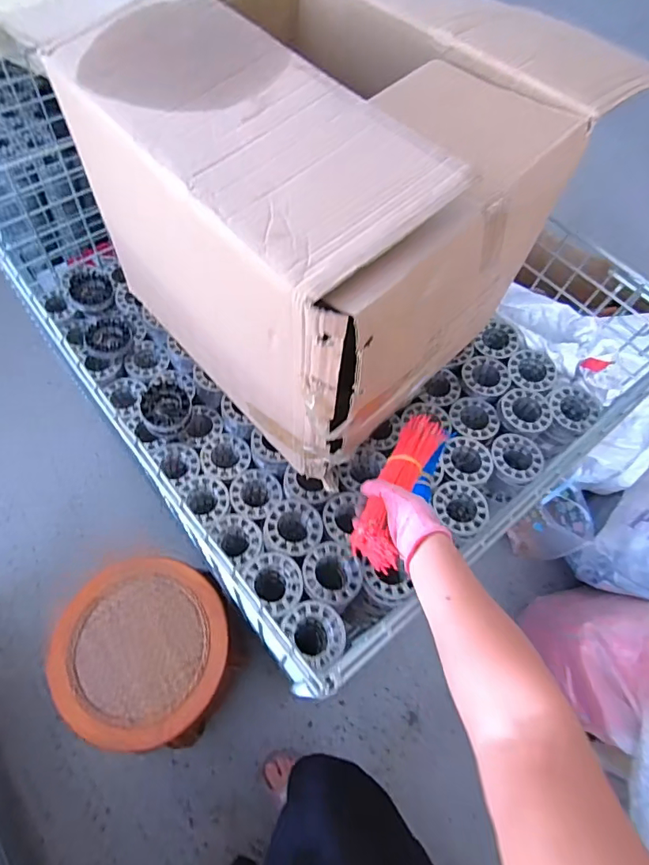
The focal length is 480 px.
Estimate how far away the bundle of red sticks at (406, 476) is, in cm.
61.3
